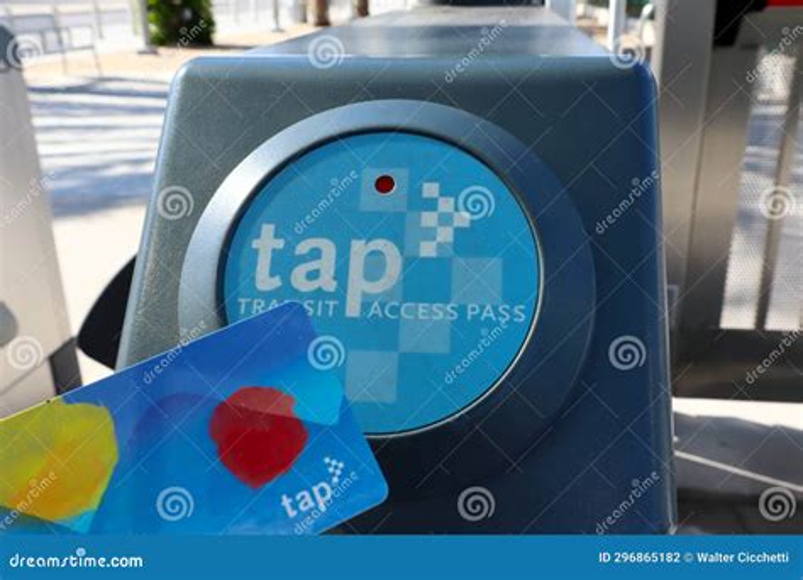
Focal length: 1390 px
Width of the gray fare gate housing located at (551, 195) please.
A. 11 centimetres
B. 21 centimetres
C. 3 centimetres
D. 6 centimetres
B
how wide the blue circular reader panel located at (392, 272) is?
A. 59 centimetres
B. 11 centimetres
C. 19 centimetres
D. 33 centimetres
B
